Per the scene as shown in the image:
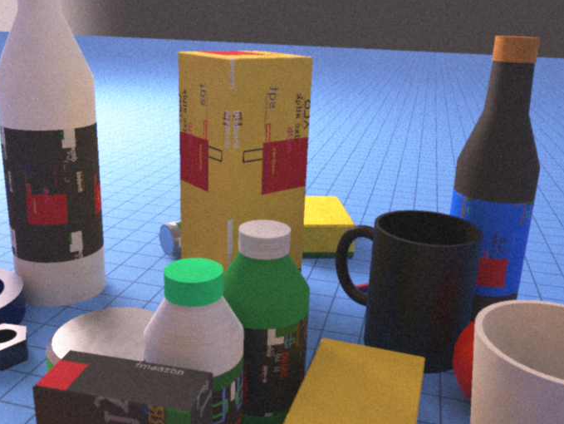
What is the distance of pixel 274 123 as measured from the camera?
41.9cm

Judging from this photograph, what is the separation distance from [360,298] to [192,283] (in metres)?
0.221

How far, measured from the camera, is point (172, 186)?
0.836 m

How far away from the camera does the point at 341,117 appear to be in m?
1.461

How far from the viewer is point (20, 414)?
36.1cm

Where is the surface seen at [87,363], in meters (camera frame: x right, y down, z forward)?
(-0.089, 0.069, 0.267)

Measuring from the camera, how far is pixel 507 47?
41.2 centimetres

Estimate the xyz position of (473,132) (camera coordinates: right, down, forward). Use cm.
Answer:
(14.5, -6.0, 44.4)

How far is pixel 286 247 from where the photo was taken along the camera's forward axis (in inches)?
13.12

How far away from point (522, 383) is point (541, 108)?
1708 mm

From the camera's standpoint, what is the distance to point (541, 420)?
23.1cm

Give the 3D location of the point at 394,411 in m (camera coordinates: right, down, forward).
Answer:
(0.058, 0.103, 0.305)

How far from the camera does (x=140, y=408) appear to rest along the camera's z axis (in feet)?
0.794

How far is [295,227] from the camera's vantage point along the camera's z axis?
0.462 metres

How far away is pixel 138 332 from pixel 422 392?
0.643 ft

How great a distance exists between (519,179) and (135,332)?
0.291 metres

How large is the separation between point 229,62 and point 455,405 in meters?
0.270
